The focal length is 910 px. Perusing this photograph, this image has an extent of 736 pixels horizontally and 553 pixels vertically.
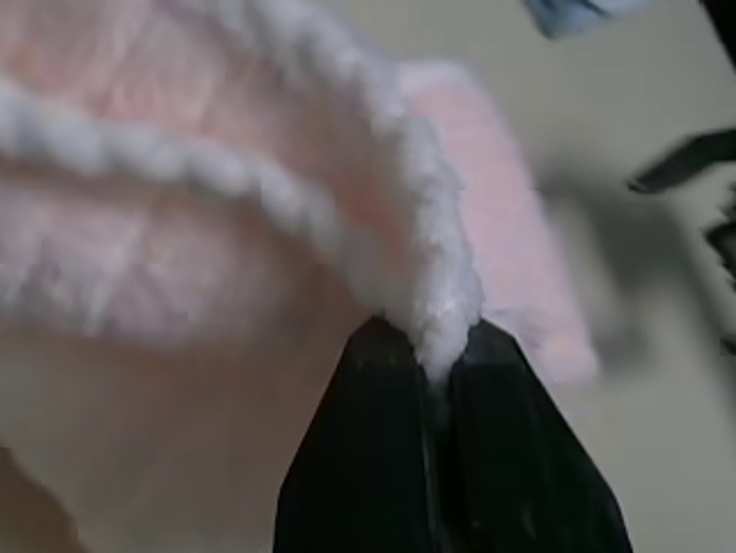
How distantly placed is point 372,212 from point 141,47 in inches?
1.53

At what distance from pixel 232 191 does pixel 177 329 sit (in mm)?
24

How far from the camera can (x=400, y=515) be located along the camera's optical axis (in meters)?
0.08

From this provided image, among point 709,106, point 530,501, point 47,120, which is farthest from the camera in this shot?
point 709,106

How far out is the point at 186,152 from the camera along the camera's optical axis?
0.12 m

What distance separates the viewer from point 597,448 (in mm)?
381

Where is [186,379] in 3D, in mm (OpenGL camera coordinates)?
(-27, -16, -136)

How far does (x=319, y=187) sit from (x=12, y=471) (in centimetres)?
12.1

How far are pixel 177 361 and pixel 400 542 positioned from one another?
6.6cm

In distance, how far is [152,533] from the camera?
0.15 metres

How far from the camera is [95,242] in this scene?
0.409 ft

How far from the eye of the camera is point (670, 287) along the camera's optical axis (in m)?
0.50

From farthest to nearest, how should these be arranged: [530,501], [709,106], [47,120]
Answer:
1. [709,106]
2. [47,120]
3. [530,501]

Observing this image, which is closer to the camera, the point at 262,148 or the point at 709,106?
the point at 262,148

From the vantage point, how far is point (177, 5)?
0.12 metres

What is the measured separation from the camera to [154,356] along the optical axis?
5.28 inches

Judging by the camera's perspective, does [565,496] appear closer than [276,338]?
Yes

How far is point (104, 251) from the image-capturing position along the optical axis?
125 millimetres

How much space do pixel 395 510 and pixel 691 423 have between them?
406 mm

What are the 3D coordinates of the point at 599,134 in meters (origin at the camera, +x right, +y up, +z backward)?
(0.131, 0.081, -0.516)

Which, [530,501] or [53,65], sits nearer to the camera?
[530,501]

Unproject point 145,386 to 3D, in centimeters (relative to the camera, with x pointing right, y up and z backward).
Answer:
(-3.4, -1.7, -13.8)

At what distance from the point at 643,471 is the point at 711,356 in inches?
5.04
